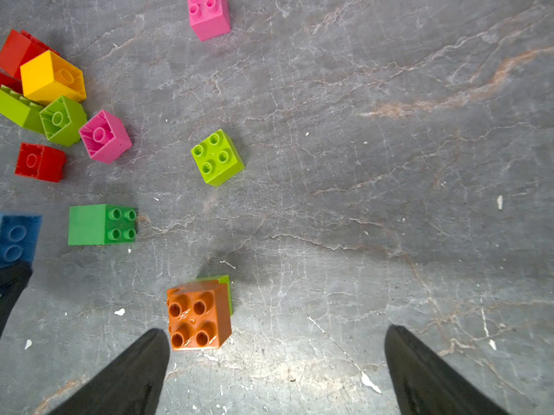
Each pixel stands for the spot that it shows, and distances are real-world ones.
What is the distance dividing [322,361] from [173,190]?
0.609ft

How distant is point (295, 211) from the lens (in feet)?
0.63

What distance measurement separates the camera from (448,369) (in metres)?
0.07

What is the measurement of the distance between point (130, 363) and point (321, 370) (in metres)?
0.15

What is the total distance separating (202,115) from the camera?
8.58 inches

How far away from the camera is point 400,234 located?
0.570ft

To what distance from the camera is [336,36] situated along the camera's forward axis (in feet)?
0.64

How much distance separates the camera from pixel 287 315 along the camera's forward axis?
0.612ft

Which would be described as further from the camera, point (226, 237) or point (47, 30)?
point (47, 30)

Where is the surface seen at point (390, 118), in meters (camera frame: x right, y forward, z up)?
(0.089, 0.182, 0.065)

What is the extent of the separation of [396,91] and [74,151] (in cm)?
31.8

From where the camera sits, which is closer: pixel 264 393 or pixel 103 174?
pixel 264 393

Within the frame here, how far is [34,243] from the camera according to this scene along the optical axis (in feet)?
0.70

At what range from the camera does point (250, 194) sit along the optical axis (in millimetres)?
201

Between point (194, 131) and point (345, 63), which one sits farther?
point (194, 131)

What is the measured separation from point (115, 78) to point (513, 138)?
35.4 cm

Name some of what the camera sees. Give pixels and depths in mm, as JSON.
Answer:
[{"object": "orange brick", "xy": [199, 319], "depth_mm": 140}]

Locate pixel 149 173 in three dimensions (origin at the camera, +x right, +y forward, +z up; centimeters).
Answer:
(-12.4, 22.5, 3.1)
